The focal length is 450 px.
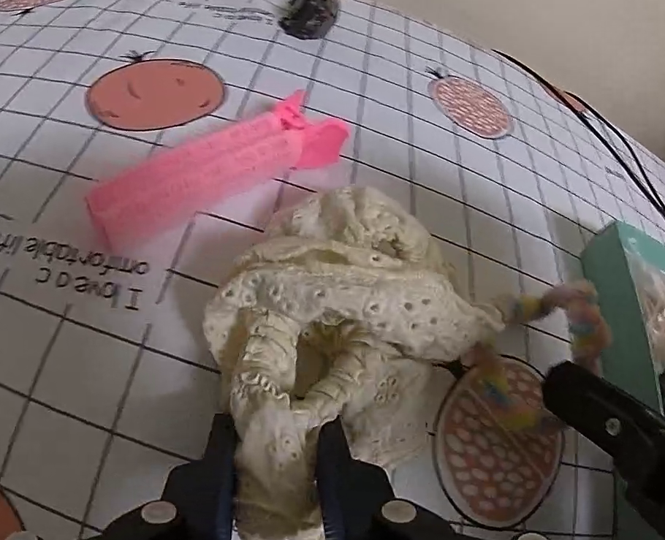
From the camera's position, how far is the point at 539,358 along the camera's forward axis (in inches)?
7.10

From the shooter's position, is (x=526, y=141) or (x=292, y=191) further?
(x=526, y=141)

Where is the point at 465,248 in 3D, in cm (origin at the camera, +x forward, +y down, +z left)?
(20.0, -1.0, -6.1)

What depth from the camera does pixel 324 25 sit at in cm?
25.7

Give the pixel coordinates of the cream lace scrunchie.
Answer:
(332,316)

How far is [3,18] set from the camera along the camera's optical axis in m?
0.21

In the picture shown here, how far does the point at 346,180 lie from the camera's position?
19.9cm

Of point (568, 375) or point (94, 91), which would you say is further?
point (94, 91)

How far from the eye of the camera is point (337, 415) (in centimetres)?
11.2

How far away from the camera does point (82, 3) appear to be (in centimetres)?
23.5

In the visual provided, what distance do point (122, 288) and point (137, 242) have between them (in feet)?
0.07

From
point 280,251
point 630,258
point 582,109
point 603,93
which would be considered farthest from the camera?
point 603,93

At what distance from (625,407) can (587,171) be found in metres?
0.24

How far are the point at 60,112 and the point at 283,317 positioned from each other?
0.505ft

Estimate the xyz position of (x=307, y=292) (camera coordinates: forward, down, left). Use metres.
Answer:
(0.121, 0.006, 0.007)

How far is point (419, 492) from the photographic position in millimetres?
133

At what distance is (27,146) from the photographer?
0.522ft

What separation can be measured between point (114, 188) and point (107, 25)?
0.553 ft
